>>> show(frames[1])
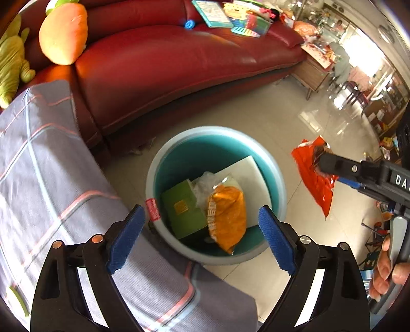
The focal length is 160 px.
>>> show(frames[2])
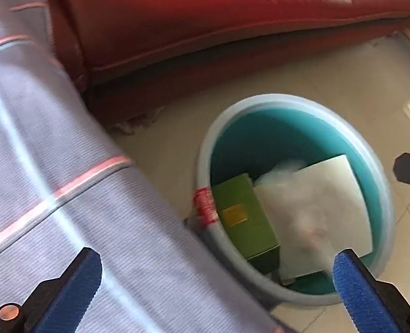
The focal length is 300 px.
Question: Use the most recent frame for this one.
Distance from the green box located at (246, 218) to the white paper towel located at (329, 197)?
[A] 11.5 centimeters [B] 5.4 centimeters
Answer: [A] 11.5 centimeters

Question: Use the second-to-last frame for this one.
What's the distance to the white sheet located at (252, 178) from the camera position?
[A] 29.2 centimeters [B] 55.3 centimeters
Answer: [A] 29.2 centimeters

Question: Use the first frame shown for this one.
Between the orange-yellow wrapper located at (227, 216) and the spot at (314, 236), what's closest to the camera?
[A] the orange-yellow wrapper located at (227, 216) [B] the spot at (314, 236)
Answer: [A] the orange-yellow wrapper located at (227, 216)

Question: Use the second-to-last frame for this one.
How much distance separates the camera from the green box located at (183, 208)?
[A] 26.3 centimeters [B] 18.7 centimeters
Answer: [A] 26.3 centimeters

